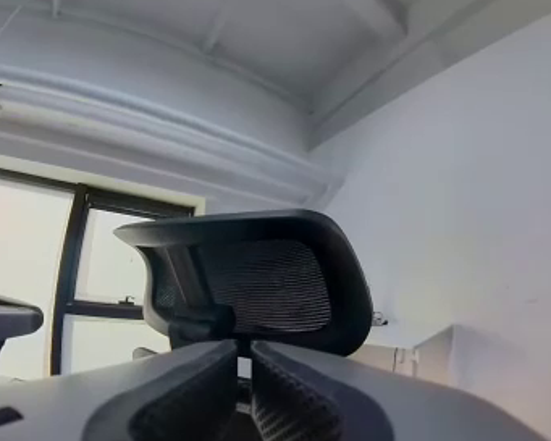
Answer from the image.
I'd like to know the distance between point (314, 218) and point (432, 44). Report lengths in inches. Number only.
93.2
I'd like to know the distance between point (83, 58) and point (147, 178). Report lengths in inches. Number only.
43.5
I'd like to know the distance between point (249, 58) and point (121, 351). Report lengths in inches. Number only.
110.6
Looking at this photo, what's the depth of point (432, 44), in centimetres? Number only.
160.4
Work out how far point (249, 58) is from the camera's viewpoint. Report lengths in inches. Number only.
86.8
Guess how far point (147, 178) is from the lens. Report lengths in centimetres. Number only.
161.0
